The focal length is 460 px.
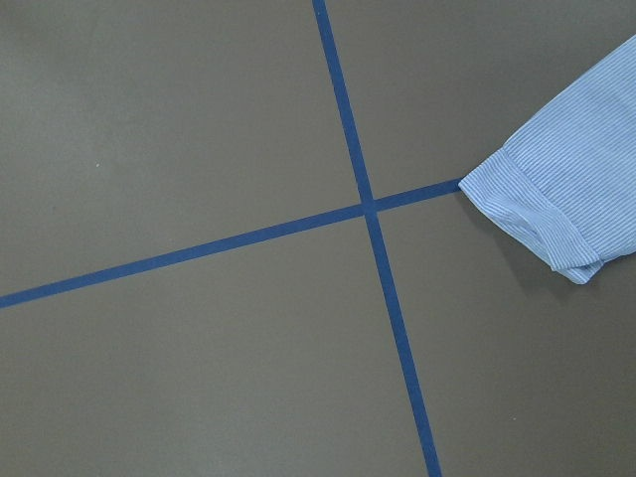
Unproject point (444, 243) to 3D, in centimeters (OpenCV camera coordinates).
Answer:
(9.7, 0.2, 35.6)

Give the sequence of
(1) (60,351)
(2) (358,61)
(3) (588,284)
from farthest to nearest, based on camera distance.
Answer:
(1) (60,351)
(2) (358,61)
(3) (588,284)

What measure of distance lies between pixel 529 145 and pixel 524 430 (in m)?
0.213

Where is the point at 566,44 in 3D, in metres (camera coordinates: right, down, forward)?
(0.189, -0.150, 0.350)

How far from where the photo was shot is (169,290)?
1.261ft

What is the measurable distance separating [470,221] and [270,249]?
0.158 metres

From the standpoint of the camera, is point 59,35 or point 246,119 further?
point 59,35

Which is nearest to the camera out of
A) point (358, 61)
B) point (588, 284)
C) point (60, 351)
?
point (588, 284)

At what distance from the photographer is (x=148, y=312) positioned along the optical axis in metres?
0.386

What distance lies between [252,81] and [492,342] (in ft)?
0.920

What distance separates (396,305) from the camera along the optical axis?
1.179 ft

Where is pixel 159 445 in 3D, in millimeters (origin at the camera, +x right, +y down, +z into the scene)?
(-131, 168, 380)

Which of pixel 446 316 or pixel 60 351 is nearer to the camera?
pixel 446 316

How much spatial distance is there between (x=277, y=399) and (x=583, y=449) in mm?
231

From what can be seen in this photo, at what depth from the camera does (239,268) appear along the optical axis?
37.7 cm

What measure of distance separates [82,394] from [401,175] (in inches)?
12.68

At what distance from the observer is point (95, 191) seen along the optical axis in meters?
0.396

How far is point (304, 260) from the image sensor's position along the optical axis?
370 millimetres

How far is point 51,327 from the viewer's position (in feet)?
1.302

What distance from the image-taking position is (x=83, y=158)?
15.71 inches

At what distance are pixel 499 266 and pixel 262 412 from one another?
21.7 centimetres

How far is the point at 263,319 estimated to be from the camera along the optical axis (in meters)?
0.373

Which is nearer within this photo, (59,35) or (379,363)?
(379,363)
